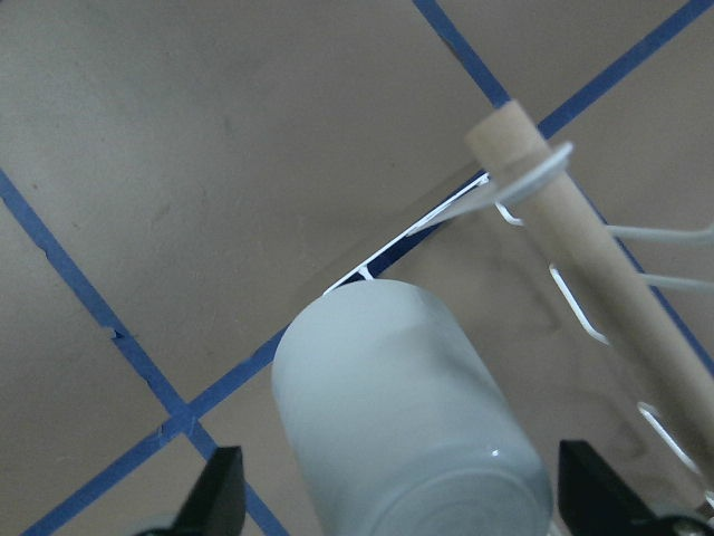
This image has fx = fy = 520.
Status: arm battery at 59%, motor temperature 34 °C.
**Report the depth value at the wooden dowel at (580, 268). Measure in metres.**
About 0.110 m.

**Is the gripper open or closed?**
The gripper is open.

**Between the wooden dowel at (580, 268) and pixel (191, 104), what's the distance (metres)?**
About 0.233 m.

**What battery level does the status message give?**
The arm battery is at 59%.

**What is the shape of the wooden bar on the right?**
A long, straight rod

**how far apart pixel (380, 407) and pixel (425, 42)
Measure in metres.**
About 0.217 m.

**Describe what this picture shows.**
A smooth pale object sits near a rack with a wooden bar and white wires, above a brownish-grey surface marked with crossing blue lines.

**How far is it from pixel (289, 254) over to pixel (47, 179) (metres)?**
About 0.134 m.

